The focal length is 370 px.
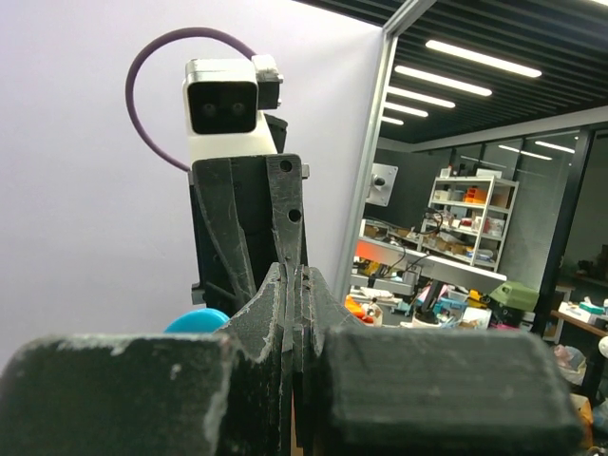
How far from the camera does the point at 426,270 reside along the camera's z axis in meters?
1.05

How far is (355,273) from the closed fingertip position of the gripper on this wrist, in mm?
961

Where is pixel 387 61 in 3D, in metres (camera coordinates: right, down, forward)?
(0.192, -0.393, 0.865)

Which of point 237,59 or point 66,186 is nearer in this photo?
point 237,59

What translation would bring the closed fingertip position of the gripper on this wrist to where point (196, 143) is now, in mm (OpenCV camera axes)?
(-67, -74, 92)

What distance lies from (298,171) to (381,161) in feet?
2.74

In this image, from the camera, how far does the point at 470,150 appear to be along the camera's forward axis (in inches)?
224.47

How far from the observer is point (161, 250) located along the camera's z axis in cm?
83.7

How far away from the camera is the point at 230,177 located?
22.5 centimetres

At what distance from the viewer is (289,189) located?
0.23 metres

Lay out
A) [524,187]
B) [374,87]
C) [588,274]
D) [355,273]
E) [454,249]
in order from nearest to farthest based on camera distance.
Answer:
[374,87] < [355,273] < [588,274] < [524,187] < [454,249]

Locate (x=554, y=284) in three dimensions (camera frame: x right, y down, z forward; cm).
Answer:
(280.6, 61.4, 414.8)

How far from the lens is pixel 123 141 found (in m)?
0.79

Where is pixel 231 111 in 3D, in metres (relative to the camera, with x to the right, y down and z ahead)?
(-0.047, -0.075, 0.236)

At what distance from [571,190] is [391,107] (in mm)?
2467

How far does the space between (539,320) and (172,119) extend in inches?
184.59

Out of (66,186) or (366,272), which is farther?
(366,272)

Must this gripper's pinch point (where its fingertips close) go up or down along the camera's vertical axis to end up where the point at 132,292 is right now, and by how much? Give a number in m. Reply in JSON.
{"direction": "down", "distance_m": 0.122}

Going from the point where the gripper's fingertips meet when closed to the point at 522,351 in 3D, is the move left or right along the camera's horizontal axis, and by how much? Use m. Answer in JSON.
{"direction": "right", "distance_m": 0.023}

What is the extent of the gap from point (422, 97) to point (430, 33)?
1.47 metres

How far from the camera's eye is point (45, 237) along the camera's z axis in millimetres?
793

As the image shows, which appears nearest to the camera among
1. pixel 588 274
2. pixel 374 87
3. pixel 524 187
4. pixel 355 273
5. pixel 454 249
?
pixel 374 87

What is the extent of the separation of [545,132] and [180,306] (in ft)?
16.61

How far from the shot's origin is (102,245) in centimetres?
81.4

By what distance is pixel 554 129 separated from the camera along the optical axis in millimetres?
4370

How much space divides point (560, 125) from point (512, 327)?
2415 mm

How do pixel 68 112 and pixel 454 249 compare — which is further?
pixel 454 249
